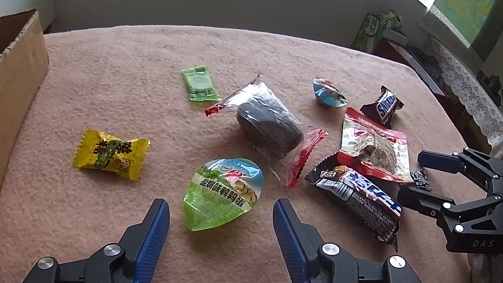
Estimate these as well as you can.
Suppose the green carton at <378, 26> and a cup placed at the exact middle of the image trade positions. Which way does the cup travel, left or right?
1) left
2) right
2) right
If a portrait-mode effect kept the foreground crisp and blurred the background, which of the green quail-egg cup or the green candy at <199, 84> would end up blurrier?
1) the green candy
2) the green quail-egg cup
1) the green candy
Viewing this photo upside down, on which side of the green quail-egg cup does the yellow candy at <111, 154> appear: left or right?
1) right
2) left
1) right
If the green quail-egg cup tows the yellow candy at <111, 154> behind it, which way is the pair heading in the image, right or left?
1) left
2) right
2) right
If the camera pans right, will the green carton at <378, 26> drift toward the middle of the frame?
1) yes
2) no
1) yes
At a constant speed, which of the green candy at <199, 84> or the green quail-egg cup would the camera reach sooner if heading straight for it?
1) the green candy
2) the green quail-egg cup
2) the green quail-egg cup
